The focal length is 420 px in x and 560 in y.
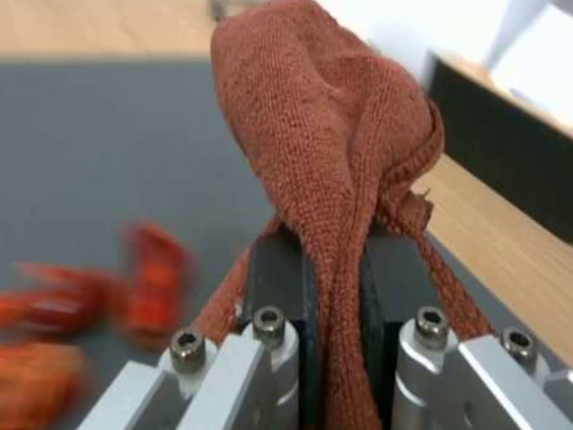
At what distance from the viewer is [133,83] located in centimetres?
48.2

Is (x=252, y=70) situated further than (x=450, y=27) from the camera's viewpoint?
No

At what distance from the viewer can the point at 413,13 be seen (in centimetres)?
67.0

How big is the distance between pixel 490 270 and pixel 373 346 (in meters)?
0.343

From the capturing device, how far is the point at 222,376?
0.073 meters

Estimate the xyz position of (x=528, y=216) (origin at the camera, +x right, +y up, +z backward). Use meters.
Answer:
(0.284, -0.001, -0.482)

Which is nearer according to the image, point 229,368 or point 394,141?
point 229,368

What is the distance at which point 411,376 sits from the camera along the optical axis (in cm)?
8.5

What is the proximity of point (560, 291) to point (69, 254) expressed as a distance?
0.425 meters

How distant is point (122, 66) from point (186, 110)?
0.364ft

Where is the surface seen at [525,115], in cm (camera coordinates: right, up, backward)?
(27.0, 8.3, -46.3)

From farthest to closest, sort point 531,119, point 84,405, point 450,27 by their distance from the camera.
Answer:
point 450,27, point 531,119, point 84,405

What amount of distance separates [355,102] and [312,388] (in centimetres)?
7.5

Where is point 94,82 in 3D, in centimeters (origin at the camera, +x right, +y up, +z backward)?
(-21.2, 11.1, -46.4)

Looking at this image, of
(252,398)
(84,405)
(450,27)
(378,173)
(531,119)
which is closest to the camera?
(252,398)

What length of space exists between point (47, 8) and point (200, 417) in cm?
68.7

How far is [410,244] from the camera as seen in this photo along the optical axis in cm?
11.3

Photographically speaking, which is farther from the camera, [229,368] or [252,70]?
[252,70]

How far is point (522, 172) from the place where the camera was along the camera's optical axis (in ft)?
1.560

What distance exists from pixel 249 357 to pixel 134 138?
14.07 inches

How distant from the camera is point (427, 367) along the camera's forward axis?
3.22 inches

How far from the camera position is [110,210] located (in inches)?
12.59

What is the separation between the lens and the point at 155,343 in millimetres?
242
